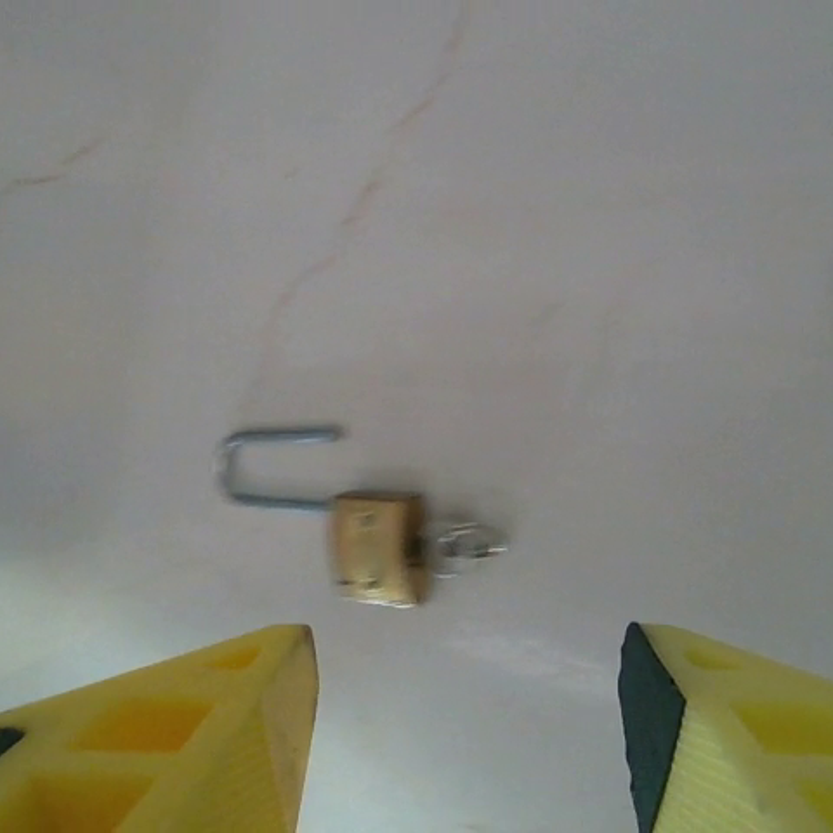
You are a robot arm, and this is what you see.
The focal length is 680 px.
Prompt: Determine whether the gripper lies to the right or left of the shackle at 278,465 in image coordinates.
Response: right

Prompt: Please determine whether the padlock at 379,547 exceeds 60 mm in straight-line distance from the gripper's fingertips.
Response: Yes

Prompt: Going by the photo, to move the key at 471,544 to where the shackle at 278,465 is, would you go right or left?
Response: left

